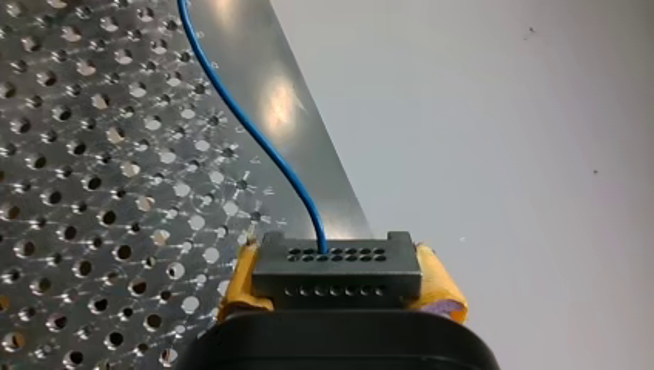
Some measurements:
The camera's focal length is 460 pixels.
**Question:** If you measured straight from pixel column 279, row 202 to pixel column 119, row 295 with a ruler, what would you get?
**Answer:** ~9.7cm

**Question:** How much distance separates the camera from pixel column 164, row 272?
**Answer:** ~24.7cm

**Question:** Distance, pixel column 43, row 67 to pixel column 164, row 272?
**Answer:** ~12.5cm

